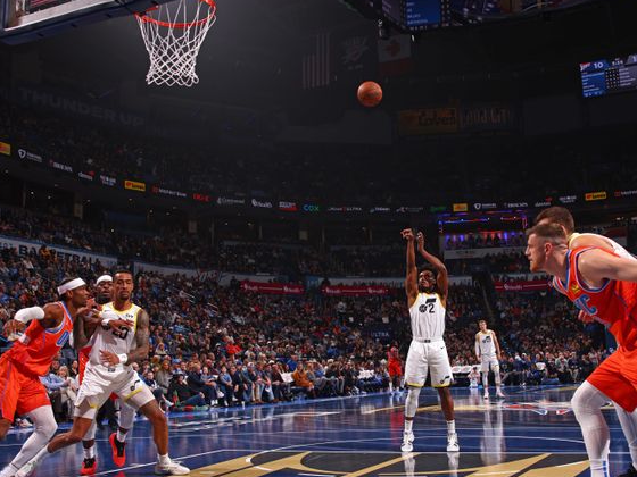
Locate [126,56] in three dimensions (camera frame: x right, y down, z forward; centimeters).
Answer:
(-1021, -974, 3687)

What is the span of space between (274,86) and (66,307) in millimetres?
37510

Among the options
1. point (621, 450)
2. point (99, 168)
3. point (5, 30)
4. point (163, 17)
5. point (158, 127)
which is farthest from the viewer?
point (158, 127)

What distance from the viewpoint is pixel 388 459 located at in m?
7.27

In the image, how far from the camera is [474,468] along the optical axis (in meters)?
6.31

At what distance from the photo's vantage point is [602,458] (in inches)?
177

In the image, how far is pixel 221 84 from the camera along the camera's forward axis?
41.4 m

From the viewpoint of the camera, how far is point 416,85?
1707 inches

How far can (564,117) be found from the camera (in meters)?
43.5

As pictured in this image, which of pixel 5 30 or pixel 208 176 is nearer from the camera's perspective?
pixel 5 30

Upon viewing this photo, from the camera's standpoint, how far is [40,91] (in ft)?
118

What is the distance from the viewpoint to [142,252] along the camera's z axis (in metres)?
34.2

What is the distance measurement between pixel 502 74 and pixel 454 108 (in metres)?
3.93

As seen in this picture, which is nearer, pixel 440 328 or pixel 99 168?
pixel 440 328

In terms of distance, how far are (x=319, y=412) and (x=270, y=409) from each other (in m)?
2.26

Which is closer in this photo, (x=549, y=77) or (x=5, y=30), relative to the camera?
(x=5, y=30)

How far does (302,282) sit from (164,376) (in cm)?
2352

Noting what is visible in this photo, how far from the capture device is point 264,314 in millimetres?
33581

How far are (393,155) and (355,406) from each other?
31.3 m

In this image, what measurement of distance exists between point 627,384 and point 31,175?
33.0 m

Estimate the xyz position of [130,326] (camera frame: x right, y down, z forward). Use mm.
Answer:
(-1885, 886, 6851)

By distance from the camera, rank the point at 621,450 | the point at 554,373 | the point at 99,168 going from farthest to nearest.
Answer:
the point at 99,168, the point at 554,373, the point at 621,450

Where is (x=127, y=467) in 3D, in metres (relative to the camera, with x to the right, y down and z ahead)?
(-2.06, 2.49, 7.36)
